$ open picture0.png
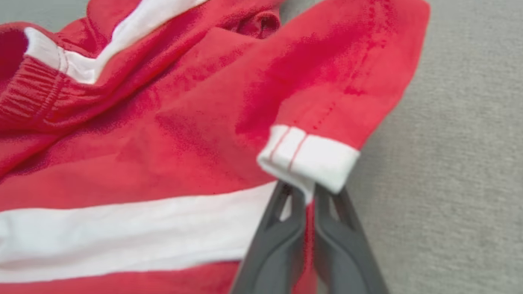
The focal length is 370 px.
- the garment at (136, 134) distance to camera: 16.1 cm
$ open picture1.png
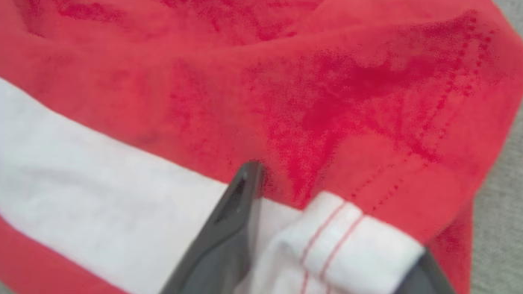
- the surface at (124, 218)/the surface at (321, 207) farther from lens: the surface at (124, 218)
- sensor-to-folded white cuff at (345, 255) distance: 7.4 cm
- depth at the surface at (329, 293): 7.8 cm
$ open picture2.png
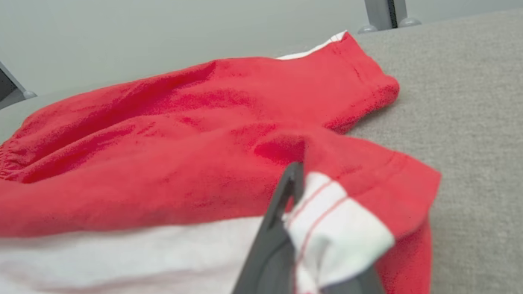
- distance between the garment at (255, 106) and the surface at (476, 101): 14.1 cm
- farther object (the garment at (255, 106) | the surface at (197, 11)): the surface at (197, 11)
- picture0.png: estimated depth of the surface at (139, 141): 15.8 cm
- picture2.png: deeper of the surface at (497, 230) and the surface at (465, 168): the surface at (465, 168)
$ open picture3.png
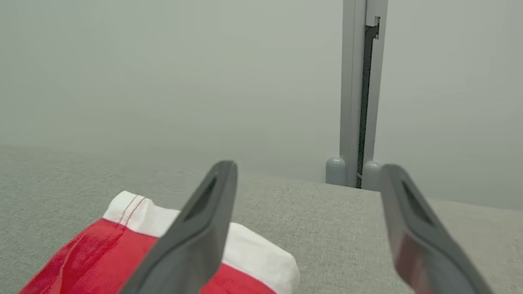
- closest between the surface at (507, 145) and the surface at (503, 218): the surface at (503, 218)
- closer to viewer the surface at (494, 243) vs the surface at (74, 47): the surface at (494, 243)
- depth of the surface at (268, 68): 65.4 cm
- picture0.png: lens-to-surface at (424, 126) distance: 16.2 cm
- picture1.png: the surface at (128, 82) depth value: 13.1 cm
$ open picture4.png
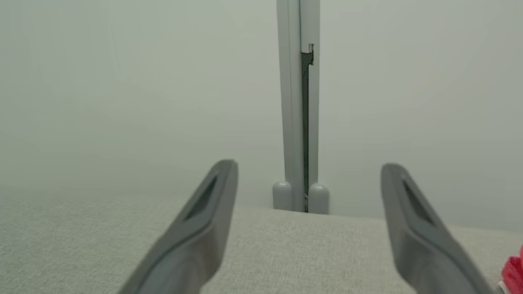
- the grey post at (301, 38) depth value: 59.2 cm
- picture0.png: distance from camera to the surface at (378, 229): 13.1 cm
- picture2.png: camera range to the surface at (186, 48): 79.1 cm
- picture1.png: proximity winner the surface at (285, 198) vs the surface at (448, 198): the surface at (448, 198)
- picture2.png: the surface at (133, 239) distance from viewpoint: 15.6 cm
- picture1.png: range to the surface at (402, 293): 6.8 cm
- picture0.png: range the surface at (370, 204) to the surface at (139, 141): 9.8 cm
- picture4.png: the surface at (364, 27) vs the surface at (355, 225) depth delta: 16.7 cm
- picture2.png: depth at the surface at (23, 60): 101.7 cm
